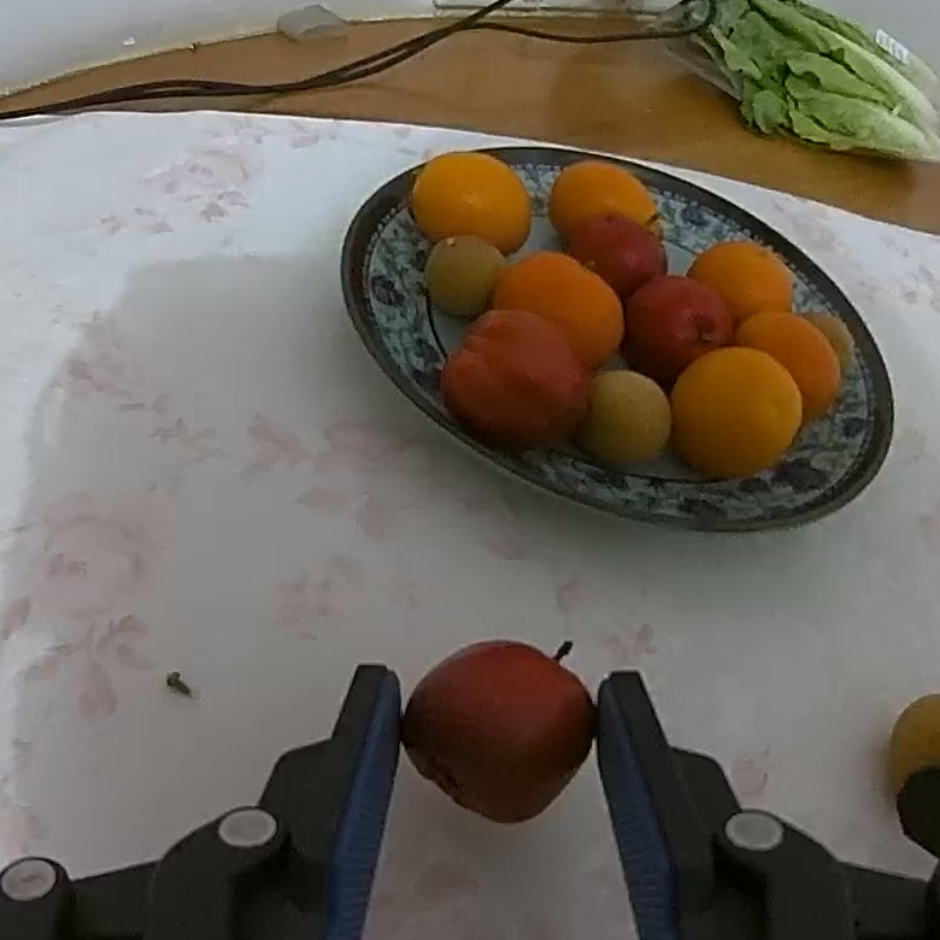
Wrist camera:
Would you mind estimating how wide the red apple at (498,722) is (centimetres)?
Maybe 2.8 cm.

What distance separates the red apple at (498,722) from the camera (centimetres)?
10.8 cm, roughly.

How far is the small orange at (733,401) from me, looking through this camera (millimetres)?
About 169 mm from the camera.

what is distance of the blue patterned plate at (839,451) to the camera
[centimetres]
It's about 19.8 cm away.

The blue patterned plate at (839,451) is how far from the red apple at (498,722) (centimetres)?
They're about 14.3 cm apart.

